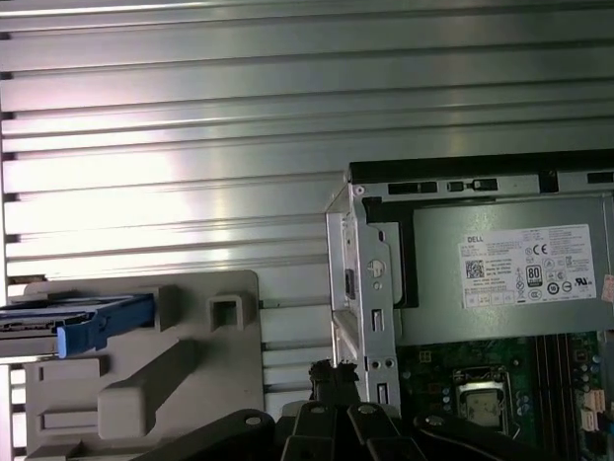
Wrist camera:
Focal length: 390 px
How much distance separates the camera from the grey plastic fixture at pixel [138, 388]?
approx. 22.4 cm
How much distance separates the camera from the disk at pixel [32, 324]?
approx. 21.5 cm
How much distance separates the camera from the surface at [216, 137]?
approx. 37.9 cm
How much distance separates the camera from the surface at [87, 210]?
approx. 37.3 cm
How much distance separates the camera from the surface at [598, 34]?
approx. 39.4 cm
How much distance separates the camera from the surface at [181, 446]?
approx. 9.3 cm
